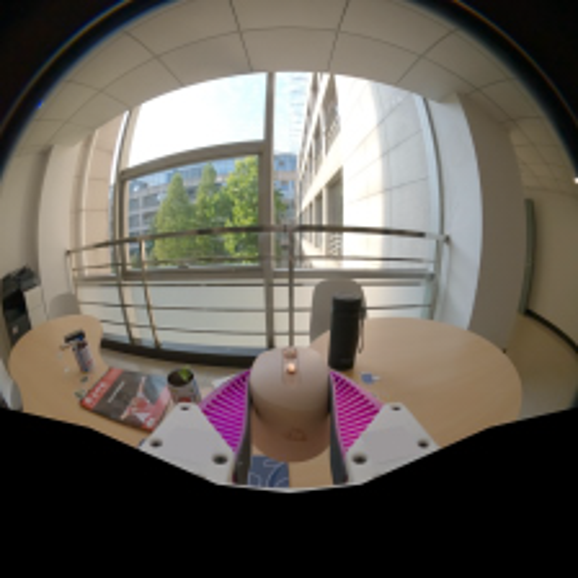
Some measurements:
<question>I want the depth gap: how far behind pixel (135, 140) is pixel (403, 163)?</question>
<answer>I'd say 1.8 ft.</answer>
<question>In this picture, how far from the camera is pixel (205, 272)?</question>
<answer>The camera is 5.9 ft from pixel (205, 272).</answer>
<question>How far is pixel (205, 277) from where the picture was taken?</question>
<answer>I'd say 6.0 ft.</answer>
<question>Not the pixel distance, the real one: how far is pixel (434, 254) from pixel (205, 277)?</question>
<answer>Estimated: 6.7 ft.</answer>
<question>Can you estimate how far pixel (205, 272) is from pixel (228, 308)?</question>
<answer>Looks like 1.2 ft.</answer>
